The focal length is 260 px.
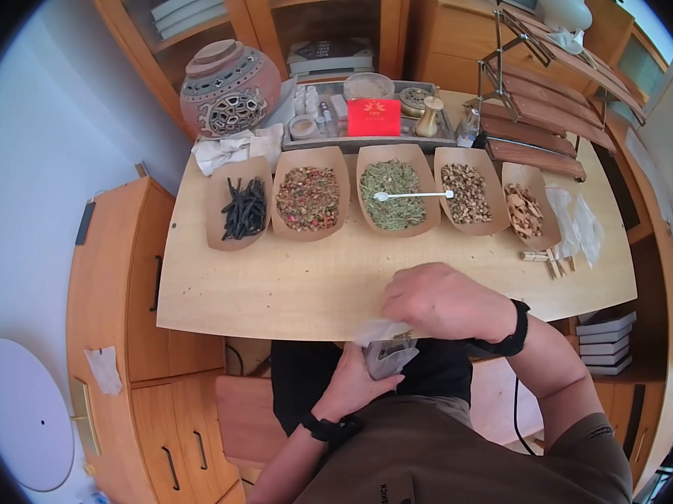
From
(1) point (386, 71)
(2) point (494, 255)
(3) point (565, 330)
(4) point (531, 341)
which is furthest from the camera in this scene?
(3) point (565, 330)

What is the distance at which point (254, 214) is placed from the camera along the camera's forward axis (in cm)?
41.3

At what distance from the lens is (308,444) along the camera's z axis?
30.1 centimetres

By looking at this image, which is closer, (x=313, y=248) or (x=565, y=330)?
(x=313, y=248)

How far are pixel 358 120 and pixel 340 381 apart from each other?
43.0cm

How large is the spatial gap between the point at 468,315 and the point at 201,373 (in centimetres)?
95.1

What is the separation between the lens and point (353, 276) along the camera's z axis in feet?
1.245

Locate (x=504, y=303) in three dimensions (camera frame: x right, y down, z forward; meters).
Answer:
(0.184, 0.055, 0.237)

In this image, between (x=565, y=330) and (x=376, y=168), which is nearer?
(x=376, y=168)

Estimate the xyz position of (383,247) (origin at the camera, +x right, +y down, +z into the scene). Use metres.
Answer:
(0.072, -0.006, 0.393)

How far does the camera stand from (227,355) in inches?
40.38

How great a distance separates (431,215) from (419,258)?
0.226 feet

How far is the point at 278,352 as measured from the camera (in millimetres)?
609

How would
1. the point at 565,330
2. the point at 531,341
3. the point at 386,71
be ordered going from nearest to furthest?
1. the point at 531,341
2. the point at 386,71
3. the point at 565,330

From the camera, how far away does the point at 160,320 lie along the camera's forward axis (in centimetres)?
38.2

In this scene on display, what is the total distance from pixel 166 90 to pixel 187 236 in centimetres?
56.7

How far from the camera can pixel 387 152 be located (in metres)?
0.423

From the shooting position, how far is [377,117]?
16.21 inches

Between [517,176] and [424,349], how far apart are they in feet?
1.260

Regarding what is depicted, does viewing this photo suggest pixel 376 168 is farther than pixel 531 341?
Yes

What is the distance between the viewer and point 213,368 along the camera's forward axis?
35.06 inches

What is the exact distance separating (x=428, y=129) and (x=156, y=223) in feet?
2.487

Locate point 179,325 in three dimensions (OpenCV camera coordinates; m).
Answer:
(-0.275, 0.125, 0.379)
